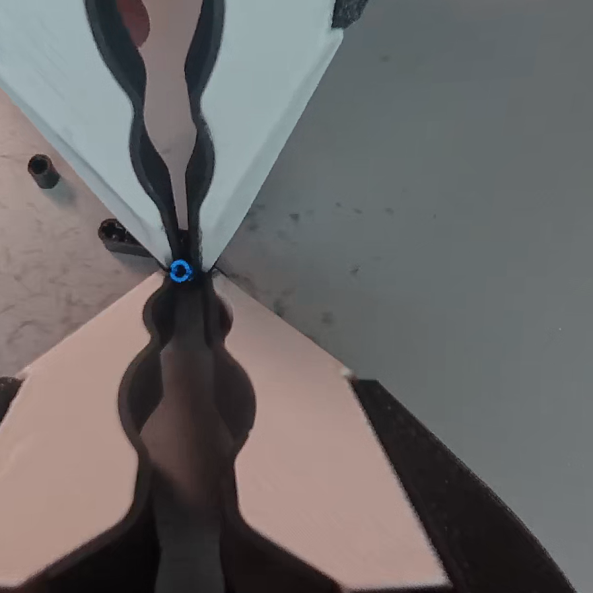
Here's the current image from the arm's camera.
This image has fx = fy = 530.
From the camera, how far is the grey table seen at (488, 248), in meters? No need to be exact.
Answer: About 0.17 meters
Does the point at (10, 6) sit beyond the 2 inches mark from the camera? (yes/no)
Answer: Yes
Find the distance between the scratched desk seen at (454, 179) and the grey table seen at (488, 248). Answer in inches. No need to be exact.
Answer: About 1 inch
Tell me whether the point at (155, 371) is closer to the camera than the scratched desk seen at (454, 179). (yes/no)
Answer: Yes
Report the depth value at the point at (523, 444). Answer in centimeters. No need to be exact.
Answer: About 15 centimeters
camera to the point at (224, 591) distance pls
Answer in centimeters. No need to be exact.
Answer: About 13 centimeters
